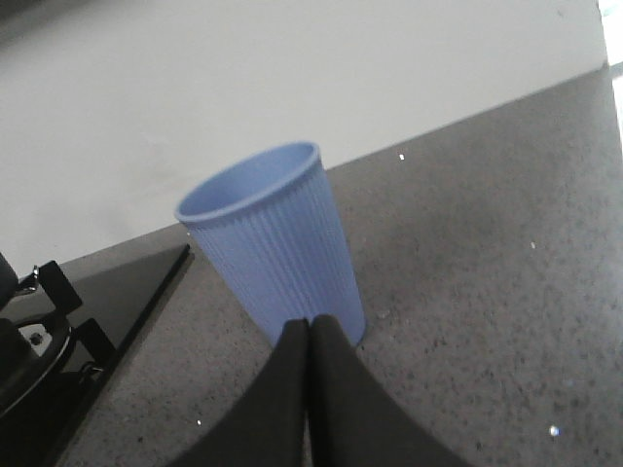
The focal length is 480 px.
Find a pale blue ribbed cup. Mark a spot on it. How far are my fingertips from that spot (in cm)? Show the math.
Where the fingertips would meet: at (317, 352), depth ~ 11.7 cm
Pale blue ribbed cup: at (263, 218), depth ~ 21.8 cm
Ahead = object depth - fingertip depth = 21.8 - 11.7 = 10.1 cm
Right of the fingertips ~ -2.4 cm
Down from the fingertips ~ -3.4 cm
Total distance = sqrt(ahead**2 + right**2 + down**2) = sqrt(10.1**2 + (-2.4)**2 + (-3.4)**2) = 10.9 cm
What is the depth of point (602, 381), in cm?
19.3
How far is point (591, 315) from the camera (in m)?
0.224
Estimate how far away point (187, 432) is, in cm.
26.1
